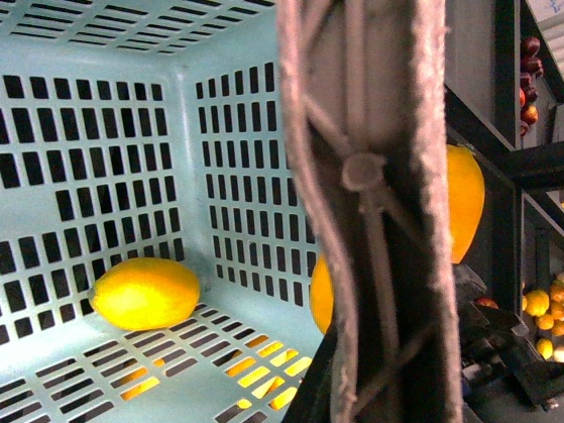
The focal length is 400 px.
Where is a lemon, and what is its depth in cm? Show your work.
Position in the image: (146, 293)
Edge pixels: (144, 257), (144, 329)
Size in pixels = 329 - 257 = 72 px
Real size ≈ 5.2 cm
Distance from the camera = focal length · real size / size in pixels = 400 · 5.2 / 72 = 28.9 cm
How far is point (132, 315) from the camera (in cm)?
28.4
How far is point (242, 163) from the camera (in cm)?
29.6
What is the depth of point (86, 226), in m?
0.29
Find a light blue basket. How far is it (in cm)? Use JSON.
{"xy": [142, 146], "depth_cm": 30.3}
